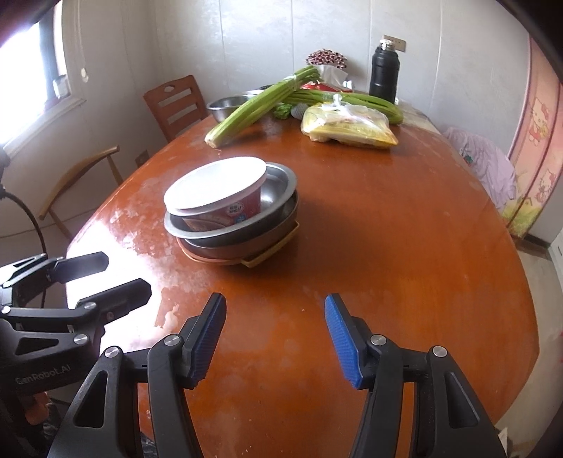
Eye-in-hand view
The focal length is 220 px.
In this image, which is closer: pixel x=260, y=376 or pixel x=155, y=136? Pixel x=260, y=376.
Need depth of pixel x=132, y=344 from the camera. About 17.5 centimeters.
what depth is pixel x=336, y=370 at About 16.1 centimeters.
Which of pixel x=260, y=302 and pixel x=163, y=164 is at the front, depth-wise? Pixel x=260, y=302.
